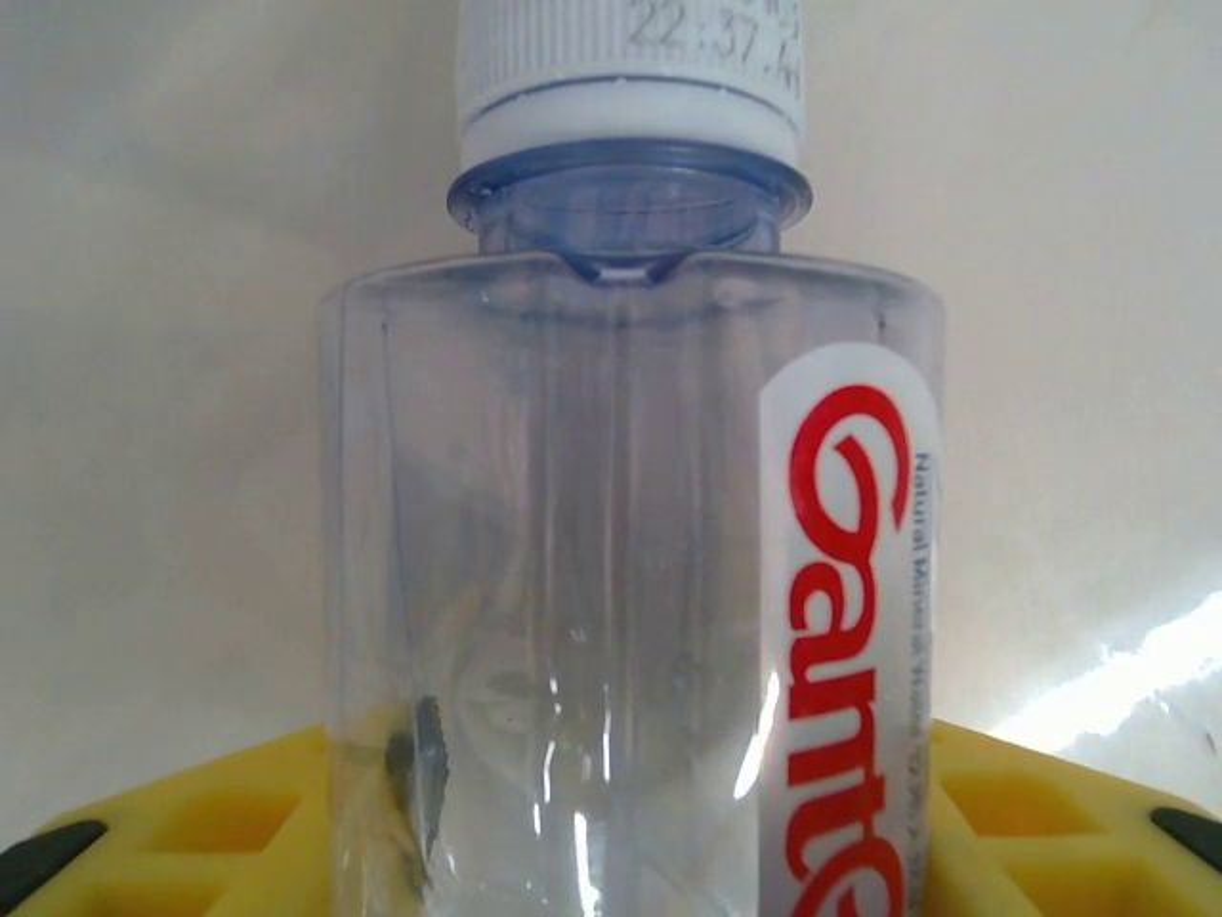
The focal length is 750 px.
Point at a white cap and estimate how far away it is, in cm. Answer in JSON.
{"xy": [554, 71], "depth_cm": 6.2}
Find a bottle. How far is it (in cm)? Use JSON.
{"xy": [634, 447], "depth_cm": 5.6}
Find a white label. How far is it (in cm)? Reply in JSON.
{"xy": [850, 444], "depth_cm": 5.5}
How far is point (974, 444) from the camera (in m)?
0.10
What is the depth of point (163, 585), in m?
0.11
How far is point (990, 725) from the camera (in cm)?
10.8
